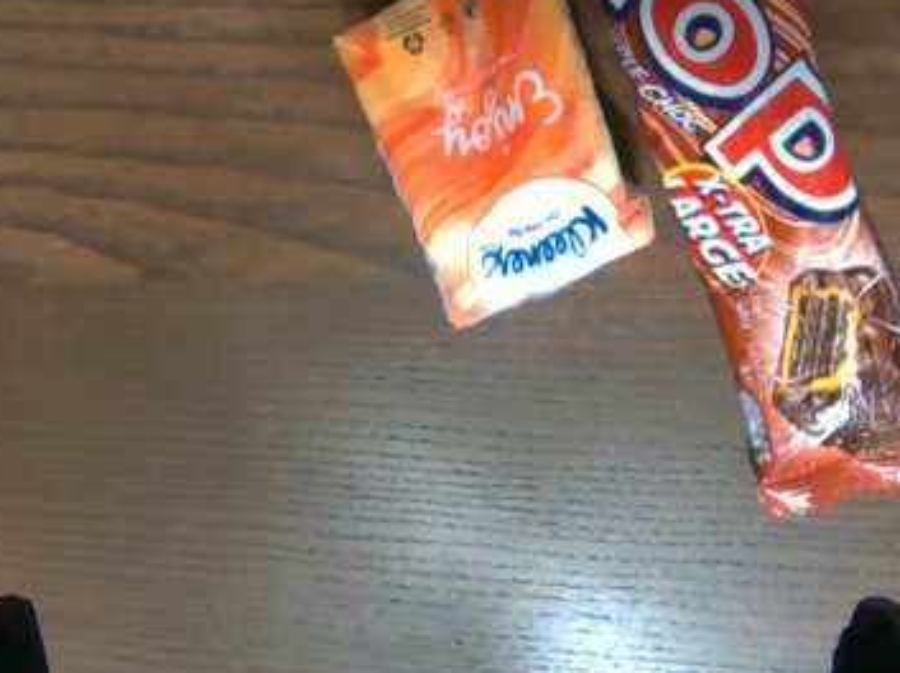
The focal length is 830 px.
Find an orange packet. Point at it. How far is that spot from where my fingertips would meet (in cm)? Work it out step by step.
Where the fingertips would meet: pixel (428, 643), depth ≈ 9.5 cm
Orange packet: pixel (467, 70), depth ≈ 18.3 cm
Forward = object depth - fingertip depth = 18.3 - 9.5 = 8.8 cm
Right of the fingertips ≈ 0.8 cm
Down from the fingertips ≈ -9.6 cm
Total distance = sqrt(forward^2 + right^2 + down^2) = sqrt(8.8^2 + 0.8^2 + (-9.6)^2) = 13.0 cm
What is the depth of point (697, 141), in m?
0.192
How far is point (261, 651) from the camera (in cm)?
25.1
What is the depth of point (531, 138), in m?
0.180
